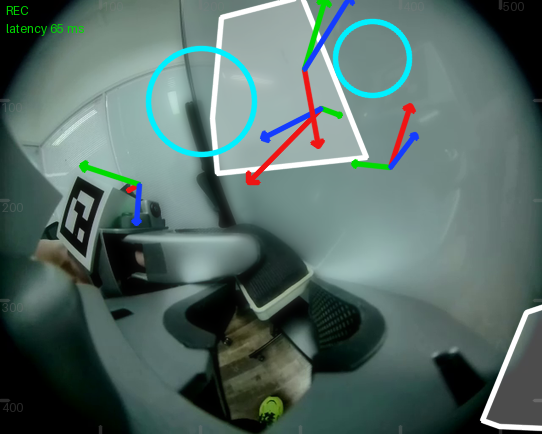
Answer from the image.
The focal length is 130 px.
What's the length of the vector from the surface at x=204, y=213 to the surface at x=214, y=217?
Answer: Approximately 10.6 cm
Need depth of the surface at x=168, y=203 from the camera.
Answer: Approximately 92.0 cm
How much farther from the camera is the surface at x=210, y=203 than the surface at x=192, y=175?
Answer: Approximately 14.8 cm
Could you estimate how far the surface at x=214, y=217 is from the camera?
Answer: Approximately 117.4 cm
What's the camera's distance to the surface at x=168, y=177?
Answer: Approximately 86.9 cm
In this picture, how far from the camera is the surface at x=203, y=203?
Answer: Approximately 108.6 cm
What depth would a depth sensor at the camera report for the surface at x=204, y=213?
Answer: Approximately 111.0 cm
